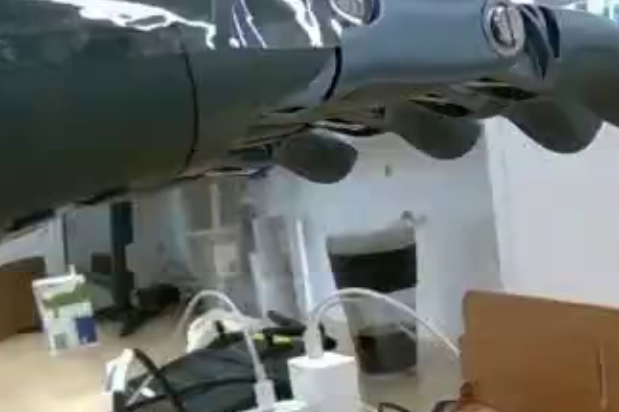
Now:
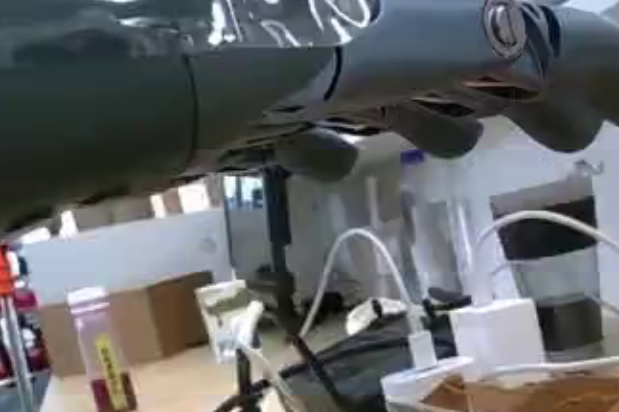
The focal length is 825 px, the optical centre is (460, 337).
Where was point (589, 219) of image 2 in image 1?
[410, 263]
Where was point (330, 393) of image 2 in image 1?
[178, 410]
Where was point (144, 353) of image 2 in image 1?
out of view
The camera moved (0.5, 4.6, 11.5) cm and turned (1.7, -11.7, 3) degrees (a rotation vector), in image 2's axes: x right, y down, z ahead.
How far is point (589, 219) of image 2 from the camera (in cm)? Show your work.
Match in image 1: (410, 263)
Lens distortion: small
With the camera's turn undone = (410, 263) rotated by (-1.7, 11.7, -3) degrees = (576, 285)
Shift in y = 285 - 219 = 66 px
Pixels from centre = 285 - 337 = -52 px
Depth = (focal length * move down - pixels from centre * move ahead) / shift = (825 * 4.6 - (-52) * 11.5) / 66 = (3795 - (-598)) / 66 = 4393 / 66 = 66.6 cm
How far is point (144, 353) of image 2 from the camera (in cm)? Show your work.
Match in image 1: out of view, so can't triangulate
Depth by eye ≈ 124.2 cm
